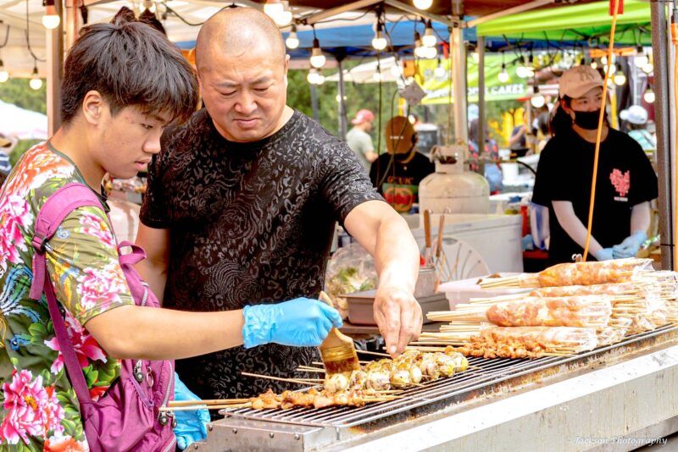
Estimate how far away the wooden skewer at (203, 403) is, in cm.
196.6
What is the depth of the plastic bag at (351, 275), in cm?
444.9
